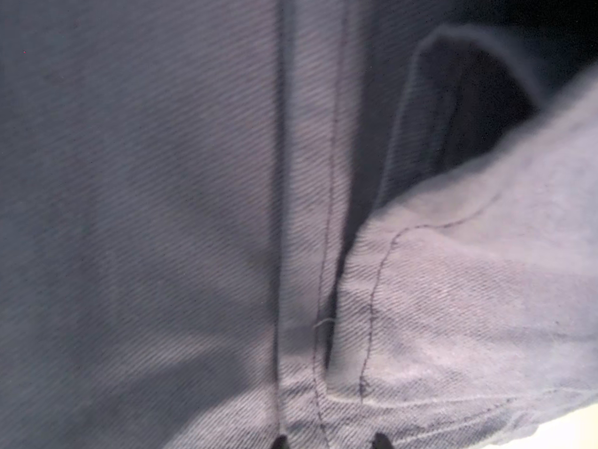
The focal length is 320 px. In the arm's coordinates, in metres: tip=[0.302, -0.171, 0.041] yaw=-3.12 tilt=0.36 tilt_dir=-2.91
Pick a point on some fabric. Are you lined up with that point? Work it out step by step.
Fabric: pixel (326, 197)
Spot straight below the gripper: (310, 393)
Error right in the image ≈ 0.006 m
Error up in the image ≈ 0.063 m
Image right, in the arm's axes = (cos(yaw), sin(yaw)) = (cos(-3.12), sin(-3.12)) = (-1.000, -0.022)
Image up, in the arm's axes = (-sin(yaw), cos(yaw)) = (0.022, -1.000)
Move = error right × image right + error up × image up = 0.006 × (-1.000, -0.022) + 0.063 × (0.022, -1.000) = (-0.005, -0.063) m
Target = tip + move = (0.302, -0.171) + (-0.005, -0.063) = (0.297, -0.234) m
Length of the move = √((-0.005)² + (-0.063)²) = 0.063 m
Lined up (within 0.02 m)? 0.063 ≥ 0.02, so no
